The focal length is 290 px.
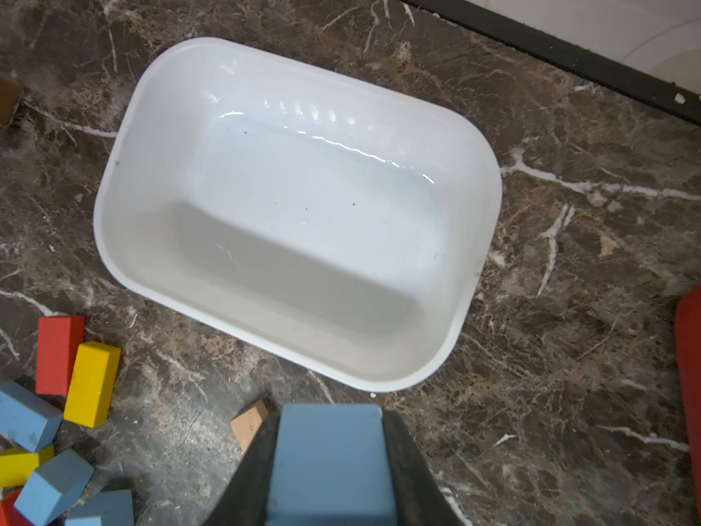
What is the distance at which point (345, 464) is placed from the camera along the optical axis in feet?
0.242

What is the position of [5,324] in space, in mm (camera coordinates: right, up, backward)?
(-316, -52, -248)

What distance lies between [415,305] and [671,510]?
22.1 cm

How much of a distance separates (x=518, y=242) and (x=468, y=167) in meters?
0.087

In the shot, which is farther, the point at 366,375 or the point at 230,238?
the point at 230,238

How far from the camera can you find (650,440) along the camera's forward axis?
229 millimetres

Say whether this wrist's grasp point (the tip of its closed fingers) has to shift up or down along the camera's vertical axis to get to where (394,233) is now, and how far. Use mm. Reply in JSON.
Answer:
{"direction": "up", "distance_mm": 72}

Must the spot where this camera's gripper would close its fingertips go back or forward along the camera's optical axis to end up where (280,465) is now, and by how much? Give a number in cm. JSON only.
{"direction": "back", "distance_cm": 2.4}

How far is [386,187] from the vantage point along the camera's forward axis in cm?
23.8

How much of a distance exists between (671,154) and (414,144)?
7.92 inches

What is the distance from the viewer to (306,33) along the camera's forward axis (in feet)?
0.834

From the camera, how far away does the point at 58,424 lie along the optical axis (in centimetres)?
23.9

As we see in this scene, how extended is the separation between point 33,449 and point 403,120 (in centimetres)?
37.6

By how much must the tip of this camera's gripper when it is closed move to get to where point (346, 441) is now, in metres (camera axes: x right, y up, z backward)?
(0.005, 0.006, 0.016)

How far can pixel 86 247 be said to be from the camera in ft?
0.820

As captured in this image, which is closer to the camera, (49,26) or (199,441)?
(199,441)

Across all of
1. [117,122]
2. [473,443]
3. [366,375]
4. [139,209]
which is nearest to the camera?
[366,375]

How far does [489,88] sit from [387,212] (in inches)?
4.98

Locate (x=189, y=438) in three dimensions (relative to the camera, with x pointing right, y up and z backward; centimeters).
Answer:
(-13.5, -13.7, -23.8)

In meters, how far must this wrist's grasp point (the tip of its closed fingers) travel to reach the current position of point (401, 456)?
0.028

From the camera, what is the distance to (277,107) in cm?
22.6

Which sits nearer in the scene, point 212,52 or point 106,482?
point 212,52

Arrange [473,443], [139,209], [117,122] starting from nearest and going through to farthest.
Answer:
[139,209] → [473,443] → [117,122]

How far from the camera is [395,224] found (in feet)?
0.780

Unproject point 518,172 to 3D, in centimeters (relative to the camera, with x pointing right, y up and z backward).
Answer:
(13.2, 6.7, -24.3)

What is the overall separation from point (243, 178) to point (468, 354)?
8.91 inches

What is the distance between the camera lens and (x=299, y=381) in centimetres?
23.9
